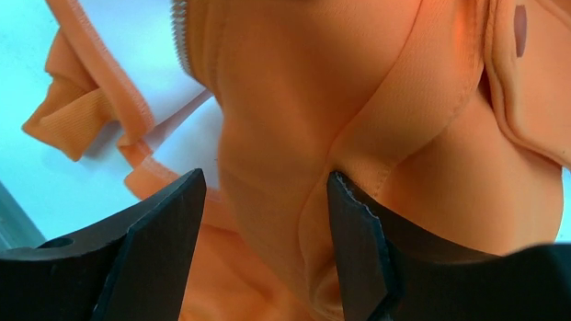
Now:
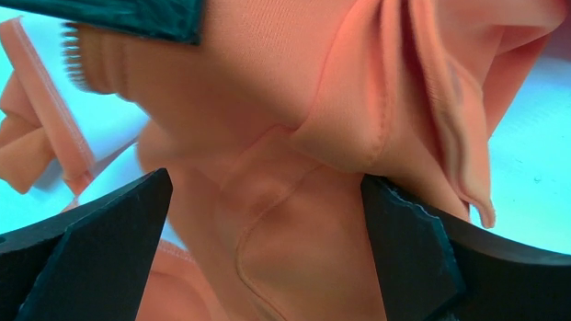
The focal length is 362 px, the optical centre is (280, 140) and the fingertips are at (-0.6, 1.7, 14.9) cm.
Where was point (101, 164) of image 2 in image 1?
[160, 128]
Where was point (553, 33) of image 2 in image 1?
out of view
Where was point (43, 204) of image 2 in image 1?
[94, 173]
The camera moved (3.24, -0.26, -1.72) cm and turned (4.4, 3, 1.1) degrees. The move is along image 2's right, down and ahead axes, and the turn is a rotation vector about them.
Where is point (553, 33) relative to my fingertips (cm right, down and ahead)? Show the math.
In image 1: out of view, so can't triangulate
Depth ≈ 26.2 cm
Right of the camera ≈ 20.0 cm
Down from the camera ≈ -7.9 cm
Offset = (right, down, depth) - fingertips = (20.0, -7.9, 26.2) - (-0.6, 1.7, 14.9) = (20.6, -9.6, 11.3) cm
Between the fingers? no
